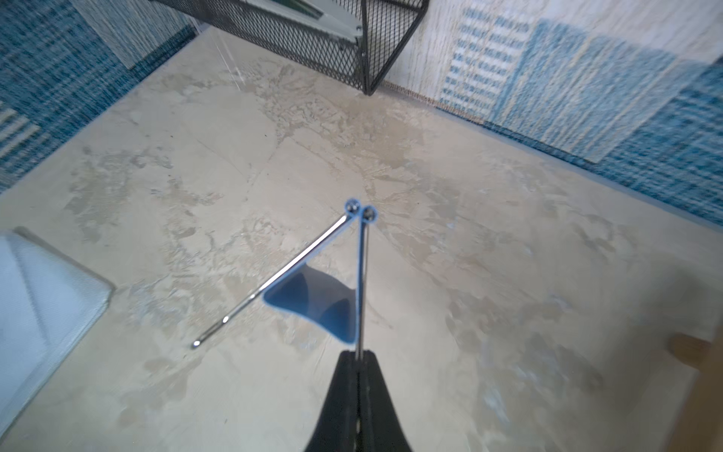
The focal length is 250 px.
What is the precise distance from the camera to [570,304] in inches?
9.12

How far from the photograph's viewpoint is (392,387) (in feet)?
0.697

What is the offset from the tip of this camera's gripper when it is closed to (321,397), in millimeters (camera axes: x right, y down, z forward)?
(-30, 85, 117)

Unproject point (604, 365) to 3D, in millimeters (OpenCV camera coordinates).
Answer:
(207, 111, 212)

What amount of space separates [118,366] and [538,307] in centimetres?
38.4

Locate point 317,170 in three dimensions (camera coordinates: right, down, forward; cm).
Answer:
(-4.6, -5.9, 30.2)

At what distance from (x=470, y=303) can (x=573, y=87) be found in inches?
9.03

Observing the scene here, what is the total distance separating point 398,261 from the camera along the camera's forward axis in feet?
0.835

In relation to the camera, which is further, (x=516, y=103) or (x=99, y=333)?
(x=516, y=103)

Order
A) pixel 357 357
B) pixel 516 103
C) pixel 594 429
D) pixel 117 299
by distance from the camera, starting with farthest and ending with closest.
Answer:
pixel 516 103 > pixel 117 299 > pixel 594 429 > pixel 357 357

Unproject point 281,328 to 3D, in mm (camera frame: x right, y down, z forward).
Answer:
(-70, 90, 235)

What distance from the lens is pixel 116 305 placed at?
0.823ft

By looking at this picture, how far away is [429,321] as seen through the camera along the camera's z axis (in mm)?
231

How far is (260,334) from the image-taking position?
0.767 ft

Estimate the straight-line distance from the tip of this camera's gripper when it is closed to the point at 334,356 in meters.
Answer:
0.142

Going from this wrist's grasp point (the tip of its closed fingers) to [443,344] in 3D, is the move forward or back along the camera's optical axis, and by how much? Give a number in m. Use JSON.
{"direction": "forward", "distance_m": 0.128}

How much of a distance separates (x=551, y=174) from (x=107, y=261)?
0.493 m

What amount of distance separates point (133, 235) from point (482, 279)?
0.372 metres

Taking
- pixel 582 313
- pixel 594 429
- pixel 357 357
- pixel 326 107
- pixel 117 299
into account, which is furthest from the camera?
pixel 326 107

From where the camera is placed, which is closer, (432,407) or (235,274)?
(432,407)

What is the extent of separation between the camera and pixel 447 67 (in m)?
0.307

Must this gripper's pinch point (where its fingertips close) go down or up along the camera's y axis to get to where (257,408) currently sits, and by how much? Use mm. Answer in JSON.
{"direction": "down", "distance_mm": 93}

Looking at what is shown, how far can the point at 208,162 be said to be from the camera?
1.032 feet

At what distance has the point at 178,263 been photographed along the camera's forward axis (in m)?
0.265

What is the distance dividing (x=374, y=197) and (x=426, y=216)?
60 millimetres

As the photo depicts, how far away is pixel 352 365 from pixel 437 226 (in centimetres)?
20.7
